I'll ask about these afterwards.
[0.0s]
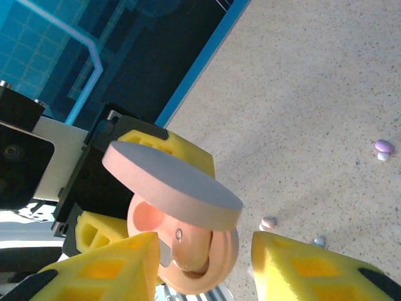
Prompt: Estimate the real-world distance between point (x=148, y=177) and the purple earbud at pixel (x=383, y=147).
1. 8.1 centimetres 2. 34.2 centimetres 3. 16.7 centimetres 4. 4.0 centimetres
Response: 2

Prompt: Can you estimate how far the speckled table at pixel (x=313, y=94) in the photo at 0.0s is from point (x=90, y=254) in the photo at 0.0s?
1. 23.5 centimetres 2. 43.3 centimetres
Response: 2

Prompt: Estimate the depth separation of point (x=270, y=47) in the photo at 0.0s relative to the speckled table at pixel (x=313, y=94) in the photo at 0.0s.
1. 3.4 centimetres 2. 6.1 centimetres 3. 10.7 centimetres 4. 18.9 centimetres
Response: 3

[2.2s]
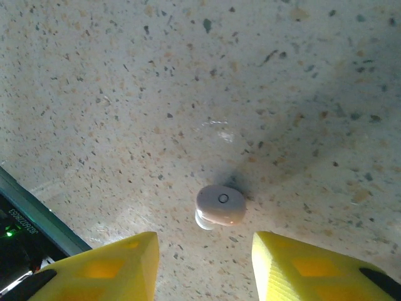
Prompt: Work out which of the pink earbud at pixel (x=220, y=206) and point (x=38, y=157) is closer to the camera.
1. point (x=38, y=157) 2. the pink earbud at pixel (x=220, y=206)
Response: 2

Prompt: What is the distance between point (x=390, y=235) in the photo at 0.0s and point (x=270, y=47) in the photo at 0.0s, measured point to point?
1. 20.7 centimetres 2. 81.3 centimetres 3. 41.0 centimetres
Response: 3

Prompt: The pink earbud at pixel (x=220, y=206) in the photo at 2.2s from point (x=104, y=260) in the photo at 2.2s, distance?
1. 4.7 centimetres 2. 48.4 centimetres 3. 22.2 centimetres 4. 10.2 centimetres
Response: 1

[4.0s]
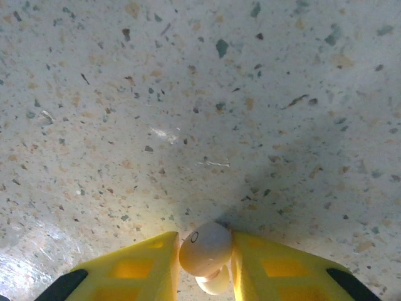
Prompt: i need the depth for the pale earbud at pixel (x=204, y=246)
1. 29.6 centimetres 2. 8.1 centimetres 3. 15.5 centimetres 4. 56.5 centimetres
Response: 2

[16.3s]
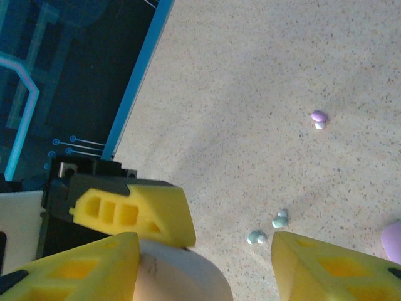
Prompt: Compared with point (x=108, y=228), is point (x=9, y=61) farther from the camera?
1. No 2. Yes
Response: 2

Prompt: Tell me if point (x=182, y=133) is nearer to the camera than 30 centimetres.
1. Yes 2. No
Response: 2

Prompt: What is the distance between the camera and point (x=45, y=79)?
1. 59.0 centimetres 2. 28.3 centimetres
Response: 1

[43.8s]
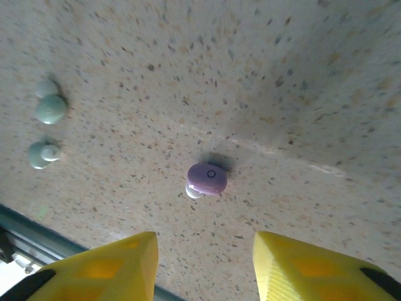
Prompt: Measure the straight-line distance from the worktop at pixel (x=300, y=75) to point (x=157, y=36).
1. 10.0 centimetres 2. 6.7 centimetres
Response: 2

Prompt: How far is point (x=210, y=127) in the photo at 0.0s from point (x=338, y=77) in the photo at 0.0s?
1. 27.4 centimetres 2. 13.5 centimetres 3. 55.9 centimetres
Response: 1

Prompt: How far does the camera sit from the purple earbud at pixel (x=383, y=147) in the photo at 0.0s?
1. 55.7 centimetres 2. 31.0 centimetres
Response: 2

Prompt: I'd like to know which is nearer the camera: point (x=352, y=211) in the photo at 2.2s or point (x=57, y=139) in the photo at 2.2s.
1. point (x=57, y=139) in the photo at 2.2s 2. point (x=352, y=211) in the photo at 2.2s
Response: 2

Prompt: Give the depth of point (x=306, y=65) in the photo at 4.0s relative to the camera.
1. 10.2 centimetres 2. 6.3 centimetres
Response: 2

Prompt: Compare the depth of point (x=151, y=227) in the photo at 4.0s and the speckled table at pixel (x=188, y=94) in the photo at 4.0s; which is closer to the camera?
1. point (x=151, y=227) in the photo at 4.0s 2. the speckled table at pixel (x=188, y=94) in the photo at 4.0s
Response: 2

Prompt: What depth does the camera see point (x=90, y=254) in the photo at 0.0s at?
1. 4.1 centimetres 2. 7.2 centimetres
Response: 2

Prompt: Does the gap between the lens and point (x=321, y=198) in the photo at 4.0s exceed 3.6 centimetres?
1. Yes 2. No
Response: 1

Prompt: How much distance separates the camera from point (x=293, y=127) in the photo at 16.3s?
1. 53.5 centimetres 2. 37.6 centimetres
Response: 2

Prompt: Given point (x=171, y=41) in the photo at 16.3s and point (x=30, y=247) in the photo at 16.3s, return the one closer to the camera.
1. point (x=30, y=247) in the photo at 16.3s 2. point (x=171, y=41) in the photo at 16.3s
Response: 1

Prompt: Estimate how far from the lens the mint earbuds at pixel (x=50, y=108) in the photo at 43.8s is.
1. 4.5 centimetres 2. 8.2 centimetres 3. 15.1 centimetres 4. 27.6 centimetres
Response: 3

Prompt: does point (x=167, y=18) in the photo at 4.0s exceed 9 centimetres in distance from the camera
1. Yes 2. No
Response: 2

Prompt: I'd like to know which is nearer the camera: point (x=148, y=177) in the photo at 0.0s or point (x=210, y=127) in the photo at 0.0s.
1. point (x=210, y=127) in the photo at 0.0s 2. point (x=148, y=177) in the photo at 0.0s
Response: 2

